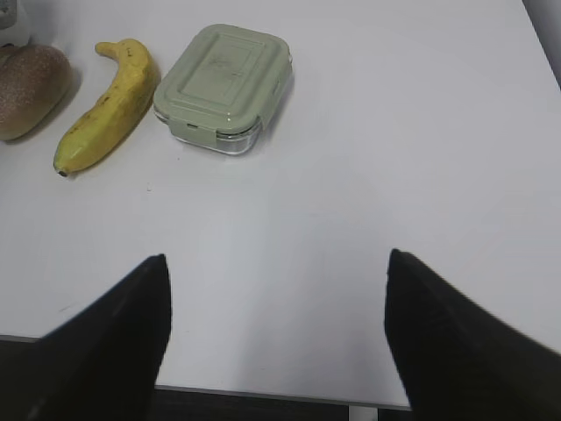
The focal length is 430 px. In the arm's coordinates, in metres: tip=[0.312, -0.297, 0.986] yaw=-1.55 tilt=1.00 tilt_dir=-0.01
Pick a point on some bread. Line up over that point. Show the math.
Bread: at (36, 72)
Going straight down, the gripper lands at: (262, 400)
Gap right in the image ≈ -0.214 m
Gap up in the image ≈ 0.278 m
Image right, in the arm's axes = (cos(yaw), sin(yaw)) = (cos(-1.55), sin(-1.55)) = (0.021, -1.000)
Image up, in the arm's axes = (-sin(yaw), cos(yaw)) = (1.000, 0.021)
Move = gap right · image right + gap up · image up = -0.214 · (0.021, -1.000) + 0.278 · (1.000, 0.021) = (0.274, 0.220) m
Target = tip + move = (0.312, -0.297) + (0.274, 0.220) = (0.586, -0.077) m
Distance to move = √(0.274² + 0.220²) = 0.351 m
Lined up already (within 0.02 m)? 0.351 ≥ 0.02, so no
